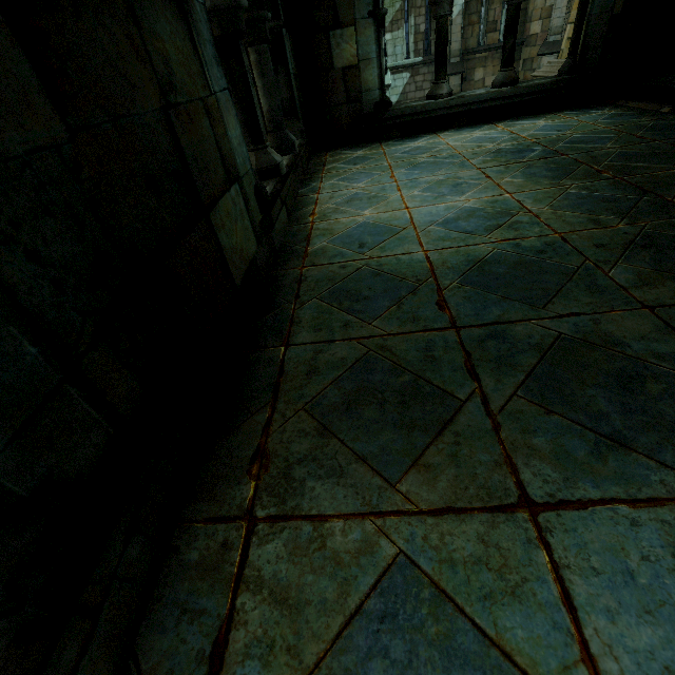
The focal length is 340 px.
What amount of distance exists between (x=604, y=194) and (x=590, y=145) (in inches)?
61.1

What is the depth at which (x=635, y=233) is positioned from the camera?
82.4 inches

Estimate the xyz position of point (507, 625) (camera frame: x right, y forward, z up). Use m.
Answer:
(0.41, 0.81, -0.69)

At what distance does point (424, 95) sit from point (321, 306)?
68.1 feet

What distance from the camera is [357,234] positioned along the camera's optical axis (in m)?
2.74

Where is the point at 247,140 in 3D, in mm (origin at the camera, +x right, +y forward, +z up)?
(-786, 2941, 1714)

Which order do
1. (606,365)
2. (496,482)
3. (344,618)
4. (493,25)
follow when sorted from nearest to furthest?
(344,618) < (496,482) < (606,365) < (493,25)

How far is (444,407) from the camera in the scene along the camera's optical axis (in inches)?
51.9

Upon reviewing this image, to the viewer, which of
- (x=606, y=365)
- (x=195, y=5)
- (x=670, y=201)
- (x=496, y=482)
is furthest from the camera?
(x=670, y=201)

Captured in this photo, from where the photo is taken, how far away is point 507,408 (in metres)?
1.27

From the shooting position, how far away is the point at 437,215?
9.15 feet

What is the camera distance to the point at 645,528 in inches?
36.1

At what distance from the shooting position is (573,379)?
133cm

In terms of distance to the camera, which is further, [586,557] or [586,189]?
[586,189]

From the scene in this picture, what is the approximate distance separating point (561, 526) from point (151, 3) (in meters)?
2.29

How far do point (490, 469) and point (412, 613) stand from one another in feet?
1.57

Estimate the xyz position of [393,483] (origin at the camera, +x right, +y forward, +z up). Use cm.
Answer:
(19, 112, -48)

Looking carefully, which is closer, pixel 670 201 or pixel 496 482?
pixel 496 482

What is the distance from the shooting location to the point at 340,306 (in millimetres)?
1979

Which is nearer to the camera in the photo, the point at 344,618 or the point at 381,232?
the point at 344,618

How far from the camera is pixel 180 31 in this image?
59.5 inches

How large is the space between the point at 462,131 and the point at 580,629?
5935 mm

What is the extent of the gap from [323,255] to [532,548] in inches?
82.9
